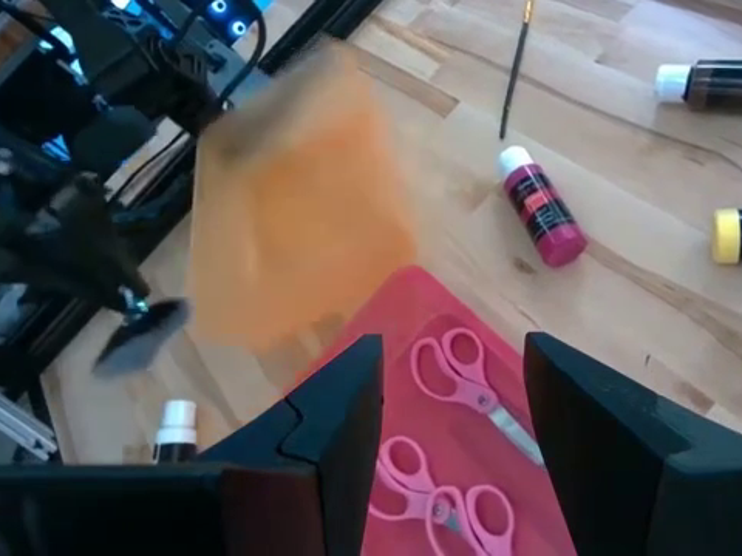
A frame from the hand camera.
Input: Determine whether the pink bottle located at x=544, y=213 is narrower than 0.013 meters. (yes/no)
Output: no
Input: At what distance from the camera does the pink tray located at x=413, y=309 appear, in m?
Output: 0.381 meters from the camera.
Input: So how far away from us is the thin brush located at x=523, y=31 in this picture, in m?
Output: 0.479 meters, roughly.
